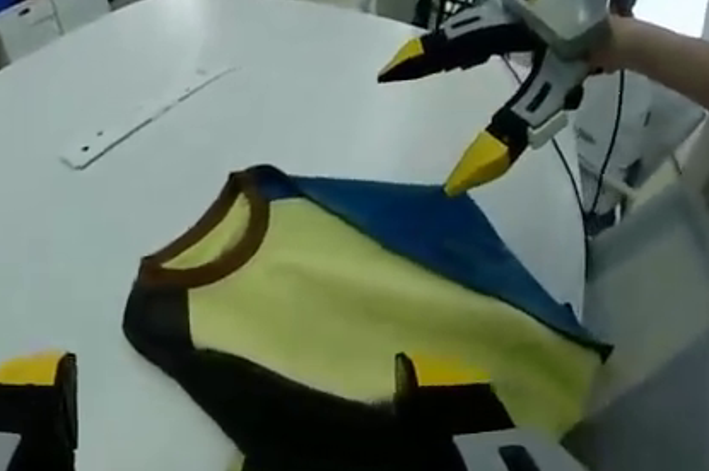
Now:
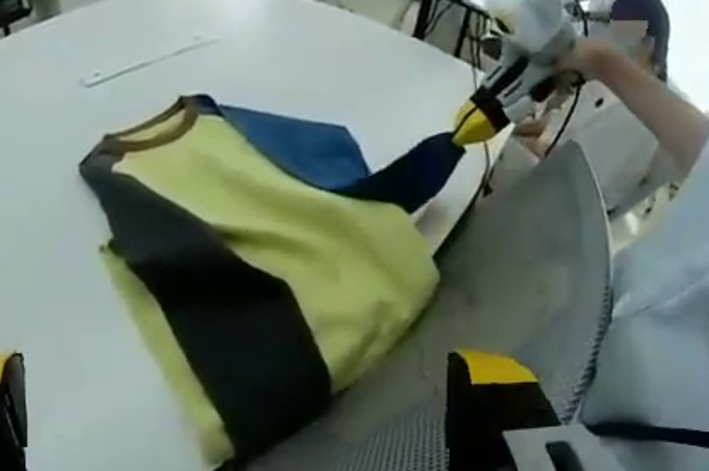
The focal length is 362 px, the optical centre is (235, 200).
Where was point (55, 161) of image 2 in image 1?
[76, 316]
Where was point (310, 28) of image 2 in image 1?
[327, 38]
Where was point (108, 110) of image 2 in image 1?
[119, 204]
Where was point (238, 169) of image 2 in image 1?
[371, 291]
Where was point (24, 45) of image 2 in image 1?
out of view
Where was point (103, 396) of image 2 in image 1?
out of view
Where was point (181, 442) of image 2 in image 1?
out of view
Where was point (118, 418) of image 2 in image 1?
out of view
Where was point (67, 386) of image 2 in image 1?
out of view
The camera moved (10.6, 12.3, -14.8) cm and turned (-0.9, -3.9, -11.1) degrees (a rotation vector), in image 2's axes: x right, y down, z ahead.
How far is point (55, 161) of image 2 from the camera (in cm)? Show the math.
Same point in image 1: (76, 316)
Lens distortion: too large to triangulate
Estimated depth ≈ 44.1 cm
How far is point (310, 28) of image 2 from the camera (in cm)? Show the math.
Same point in image 1: (327, 38)
Lens distortion: too large to triangulate
Estimated depth ≈ 76.5 cm
